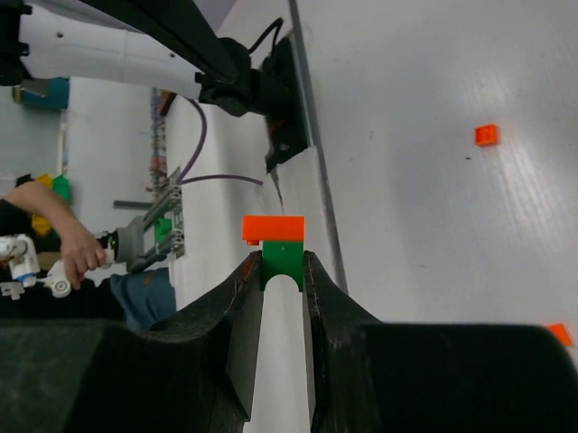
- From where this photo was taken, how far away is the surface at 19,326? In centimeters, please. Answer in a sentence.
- The surface at 19,326 lies at roughly 3.4 cm from the camera.
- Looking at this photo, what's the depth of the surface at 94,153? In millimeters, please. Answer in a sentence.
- The surface at 94,153 has a depth from the camera of 2151 mm.
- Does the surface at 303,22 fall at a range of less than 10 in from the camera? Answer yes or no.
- No
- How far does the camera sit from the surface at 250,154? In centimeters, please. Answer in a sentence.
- From the viewpoint of this photo, the surface at 250,154 is 65.5 cm away.
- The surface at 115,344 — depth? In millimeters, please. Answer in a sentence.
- From the viewpoint of this photo, the surface at 115,344 is 33 mm away.
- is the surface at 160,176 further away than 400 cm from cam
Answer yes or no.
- No
